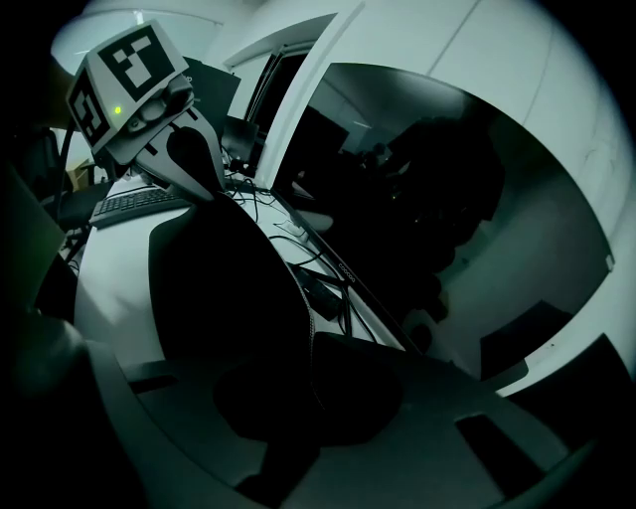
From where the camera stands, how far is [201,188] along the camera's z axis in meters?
0.128

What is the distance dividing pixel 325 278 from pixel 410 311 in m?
0.206

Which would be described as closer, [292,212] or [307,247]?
[292,212]

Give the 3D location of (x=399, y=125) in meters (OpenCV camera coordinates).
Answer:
(0.120, -0.191, 0.161)

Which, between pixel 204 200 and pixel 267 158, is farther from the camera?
pixel 267 158

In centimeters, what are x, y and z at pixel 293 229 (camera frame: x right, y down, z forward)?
(-8.0, -9.3, 49.9)

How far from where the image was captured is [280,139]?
22.88 inches

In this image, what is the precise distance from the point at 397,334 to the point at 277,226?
0.438 meters

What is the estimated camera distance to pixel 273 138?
0.592 metres

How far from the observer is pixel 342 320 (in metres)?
0.323

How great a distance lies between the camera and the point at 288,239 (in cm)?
45.0

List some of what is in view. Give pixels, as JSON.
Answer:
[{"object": "mat", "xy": [229, 288]}]

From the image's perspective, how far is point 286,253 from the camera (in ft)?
1.333

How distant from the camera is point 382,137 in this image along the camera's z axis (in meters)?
0.183

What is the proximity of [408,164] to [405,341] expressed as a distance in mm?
285

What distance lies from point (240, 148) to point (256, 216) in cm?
52.8

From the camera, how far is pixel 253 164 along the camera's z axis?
2.209 ft

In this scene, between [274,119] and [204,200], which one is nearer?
[204,200]
